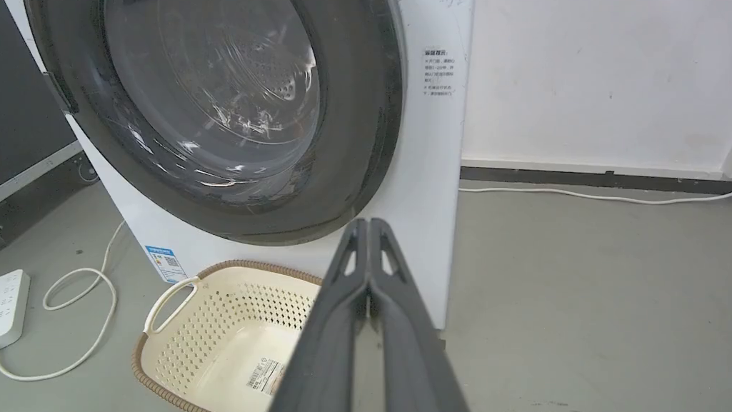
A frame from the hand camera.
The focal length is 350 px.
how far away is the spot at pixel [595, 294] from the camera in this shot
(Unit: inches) about 27.1 in
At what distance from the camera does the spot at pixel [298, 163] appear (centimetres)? about 45.4 cm
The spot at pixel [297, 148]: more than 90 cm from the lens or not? no
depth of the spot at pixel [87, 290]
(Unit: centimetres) about 81.2 cm
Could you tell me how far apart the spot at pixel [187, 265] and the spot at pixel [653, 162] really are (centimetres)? about 112.7 cm
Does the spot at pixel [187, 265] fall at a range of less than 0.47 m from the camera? no
